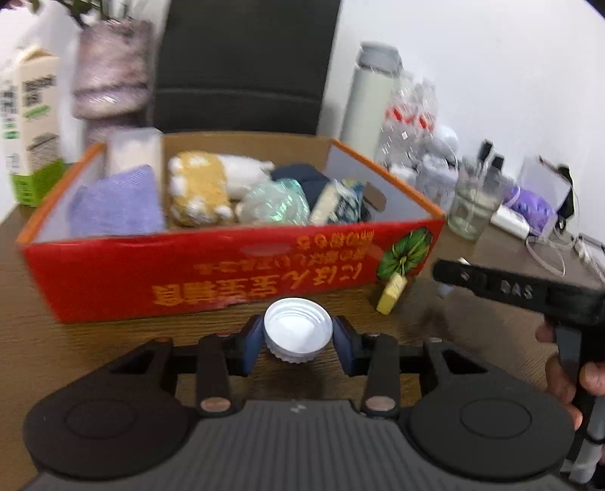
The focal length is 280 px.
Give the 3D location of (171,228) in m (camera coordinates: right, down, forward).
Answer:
(-0.124, -0.024, 0.253)

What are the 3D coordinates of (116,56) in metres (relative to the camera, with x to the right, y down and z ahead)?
(-0.245, -0.264, 0.246)

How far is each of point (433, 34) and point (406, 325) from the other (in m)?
0.615

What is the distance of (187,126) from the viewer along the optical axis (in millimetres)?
353

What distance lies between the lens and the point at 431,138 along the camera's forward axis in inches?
21.30

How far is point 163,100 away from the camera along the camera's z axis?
12.50 inches

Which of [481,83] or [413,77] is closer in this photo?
[413,77]

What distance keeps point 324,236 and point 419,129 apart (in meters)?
0.485

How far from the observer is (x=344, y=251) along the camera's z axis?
19.4 cm

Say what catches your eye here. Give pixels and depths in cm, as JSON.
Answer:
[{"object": "white bottle cap", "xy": [298, 326], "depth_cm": 15.4}, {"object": "small yellow block", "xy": [391, 298], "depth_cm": 20.9}, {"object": "red cardboard box", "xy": [188, 279], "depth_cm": 16.2}]

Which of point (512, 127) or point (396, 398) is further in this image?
point (512, 127)

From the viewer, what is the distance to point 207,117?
0.354 m

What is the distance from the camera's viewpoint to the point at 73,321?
14.8 cm

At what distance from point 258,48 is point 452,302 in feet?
1.302

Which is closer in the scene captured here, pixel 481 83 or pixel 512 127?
pixel 481 83

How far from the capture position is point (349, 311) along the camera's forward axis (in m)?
0.215

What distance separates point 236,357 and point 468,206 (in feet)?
1.246

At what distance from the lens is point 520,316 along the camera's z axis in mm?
241
